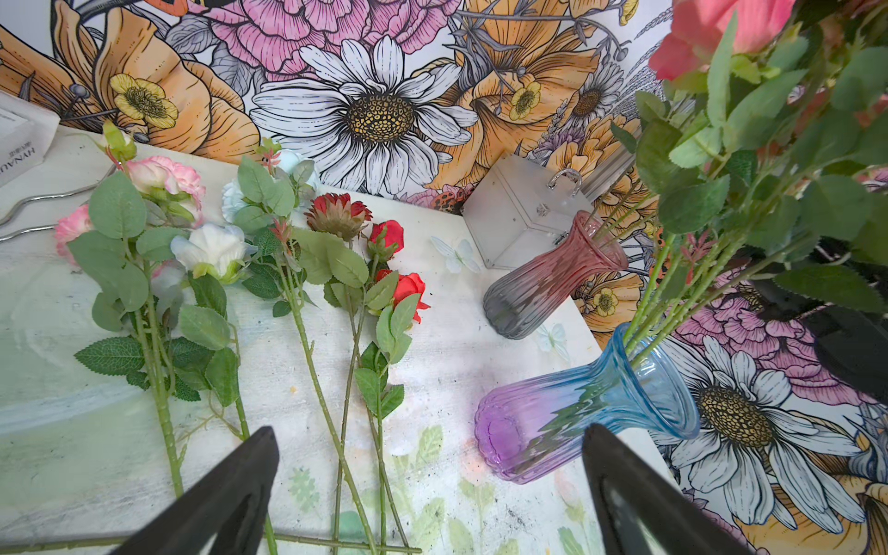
Where should a robot be, left or right of the pink ruffled bloom at pixel x=695, y=37, to push it away from the side edge of the picture it's nearest? right
Swiping on a touchscreen showing this image from the pink ruffled bloom at pixel x=695, y=37 straight over to the pink rose at pixel x=72, y=226, would the swipe go left or right? left
